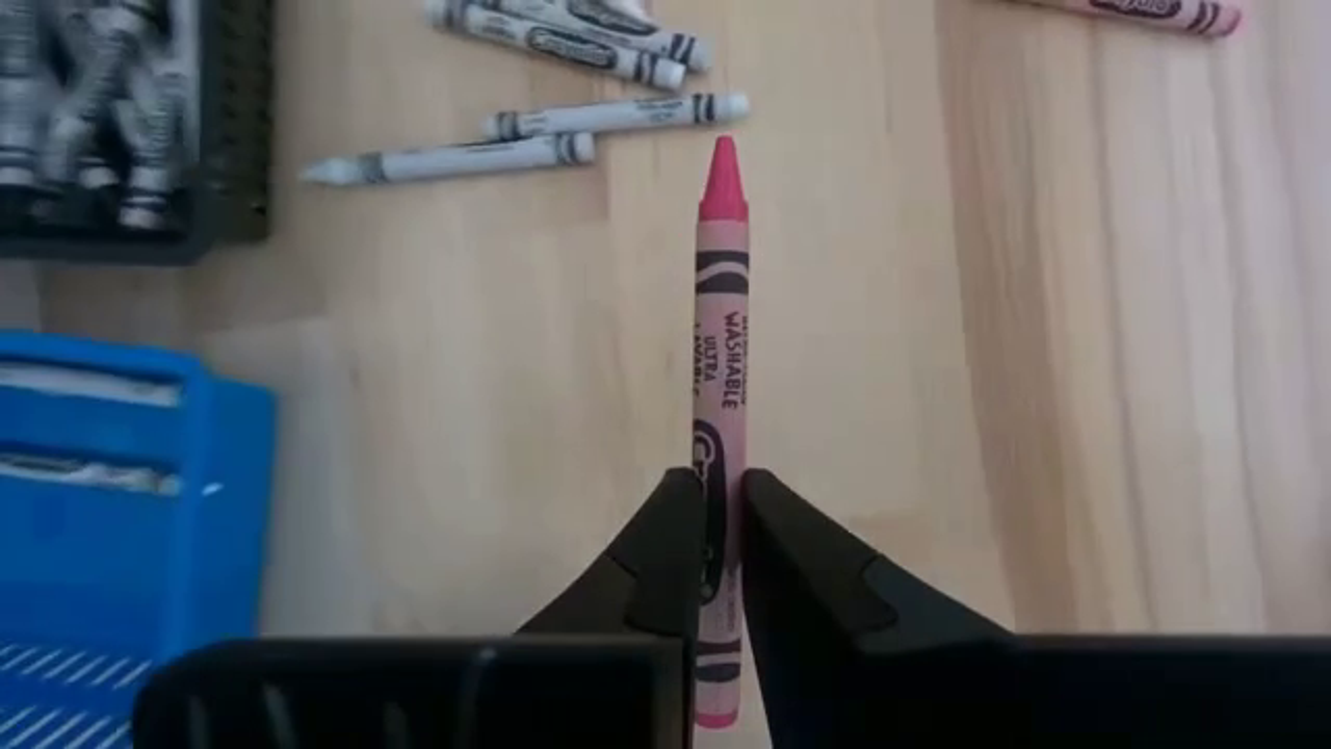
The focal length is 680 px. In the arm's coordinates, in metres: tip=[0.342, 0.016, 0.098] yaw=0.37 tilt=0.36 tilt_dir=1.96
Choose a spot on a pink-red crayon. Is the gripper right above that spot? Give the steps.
Pink-red crayon: at (722, 209)
Where the gripper would land: (700, 438)
Gap right in the image ≈ -0.002 m
Gap up in the image ≈ 0.044 m
Image right, in the arm's axes = (cos(yaw), sin(yaw)) = (cos(0.37), sin(0.37)) = (0.932, 0.362)
Image up, in the arm's axes = (-sin(yaw), cos(yaw)) = (-0.362, 0.932)
Move = gap right × image right + gap up × image up = -0.002 × (0.932, 0.362) + 0.044 × (-0.362, 0.932) = (-0.018, 0.040) m
New position = tip + move = (0.342, 0.016) + (-0.018, 0.040) = (0.324, 0.056) m
Distance to move = √((-0.018)² + 0.040²) = 0.044 m
Lined up (within 0.02 m)? 0.044 ≥ 0.02, so no
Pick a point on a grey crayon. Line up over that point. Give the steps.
Grey crayon: at (514, 32)
Where the gripper would land: (700, 438)
Gap right in the image ≈ -0.057 m
Gap up in the image ≈ 0.124 m
Image right, in the arm's axes = (cos(yaw), sin(yaw)) = (cos(0.37), sin(0.37)) = (0.932, 0.362)
Image up, in the arm's axes = (-sin(yaw), cos(yaw)) = (-0.362, 0.932)
Move = gap right × image right + gap up × image up = -0.057 × (0.932, 0.362) + 0.124 × (-0.362, 0.932) = (-0.098, 0.095) m
New position = tip + move = (0.342, 0.016) + (-0.098, 0.095) = (0.244, 0.111) m
Distance to move = √((-0.098)² + 0.095²) = 0.136 m
Lined up before the move (within 0.02 m)? 0.136 ≥ 0.02, so no
